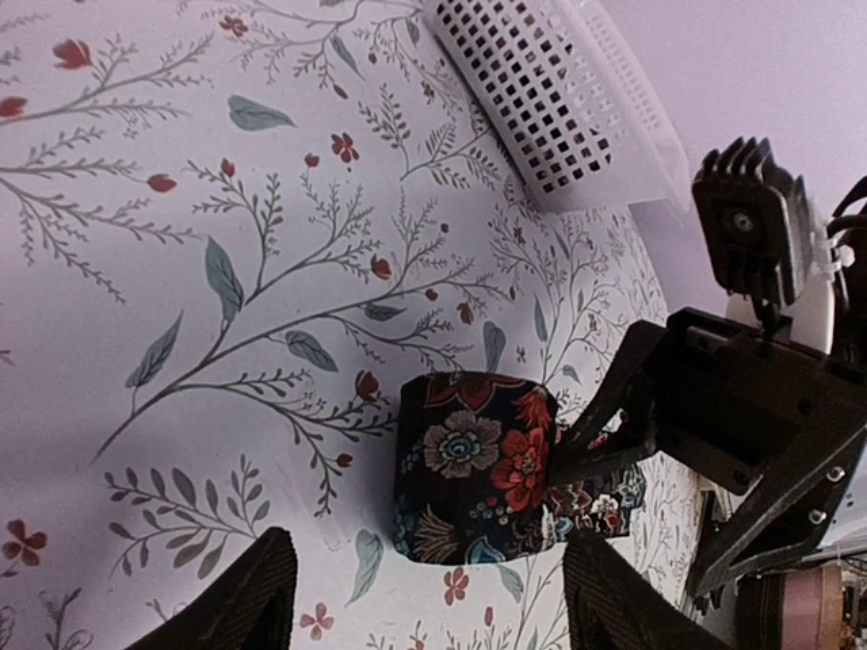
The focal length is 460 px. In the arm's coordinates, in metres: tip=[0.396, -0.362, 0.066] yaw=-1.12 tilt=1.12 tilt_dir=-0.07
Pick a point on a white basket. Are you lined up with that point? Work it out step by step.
White basket: at (571, 102)
Going straight down, the gripper lands at: (294, 539)
Error right in the picture ≈ 0.112 m
Error up in the picture ≈ 0.243 m
Picture right, in the arm's axes = (cos(yaw), sin(yaw)) = (cos(-1.12), sin(-1.12)) = (0.436, -0.900)
Picture up, in the arm's axes = (-sin(yaw), cos(yaw)) = (0.900, 0.436)
Move = error right · picture right + error up · picture up = 0.112 · (0.436, -0.900) + 0.243 · (0.900, 0.436) = (0.268, 0.005) m
Target = tip + move = (0.396, -0.362) + (0.268, 0.005) = (0.664, -0.357) m
Distance to move = √(0.268² + 0.005²) = 0.268 m
Lined up (within 0.02 m)? 0.268 ≥ 0.02, so no
